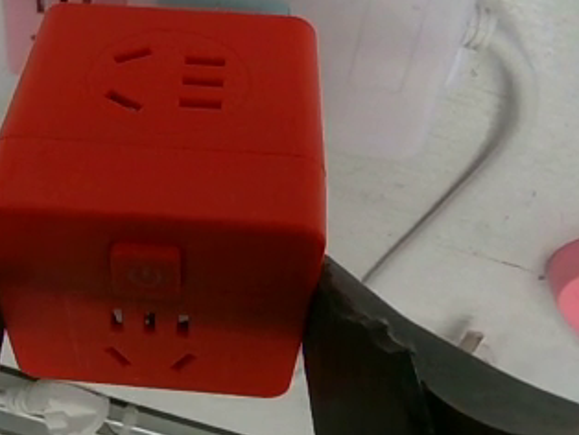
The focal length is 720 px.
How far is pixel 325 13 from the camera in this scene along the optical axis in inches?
7.18

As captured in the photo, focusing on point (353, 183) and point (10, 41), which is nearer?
point (10, 41)

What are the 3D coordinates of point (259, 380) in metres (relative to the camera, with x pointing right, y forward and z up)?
(-0.006, 0.147, -0.033)

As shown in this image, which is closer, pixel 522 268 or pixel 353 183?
pixel 353 183

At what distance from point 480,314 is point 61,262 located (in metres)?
0.213

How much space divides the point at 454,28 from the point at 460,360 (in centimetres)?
11.2

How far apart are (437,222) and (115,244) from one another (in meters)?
0.169

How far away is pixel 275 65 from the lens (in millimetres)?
141

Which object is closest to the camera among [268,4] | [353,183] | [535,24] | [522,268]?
[268,4]

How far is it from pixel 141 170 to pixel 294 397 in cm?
24.6

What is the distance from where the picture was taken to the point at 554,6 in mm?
212

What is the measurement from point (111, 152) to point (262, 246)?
3.0 centimetres

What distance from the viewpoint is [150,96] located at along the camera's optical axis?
5.13 inches

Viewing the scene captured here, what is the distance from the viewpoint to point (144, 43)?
14.0 centimetres

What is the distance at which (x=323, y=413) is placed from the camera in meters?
0.127

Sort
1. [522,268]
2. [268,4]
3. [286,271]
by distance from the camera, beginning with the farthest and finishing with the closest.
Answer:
[522,268]
[268,4]
[286,271]

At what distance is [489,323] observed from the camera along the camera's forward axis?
30.2 cm

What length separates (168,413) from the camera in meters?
0.364

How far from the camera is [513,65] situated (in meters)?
0.225

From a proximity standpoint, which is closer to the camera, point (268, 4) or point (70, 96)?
point (70, 96)

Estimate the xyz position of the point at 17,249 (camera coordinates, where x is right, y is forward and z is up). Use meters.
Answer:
(-0.046, 0.119, -0.006)

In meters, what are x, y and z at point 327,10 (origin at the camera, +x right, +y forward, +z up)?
(0.009, 0.182, 0.052)

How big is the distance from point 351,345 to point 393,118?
0.349ft
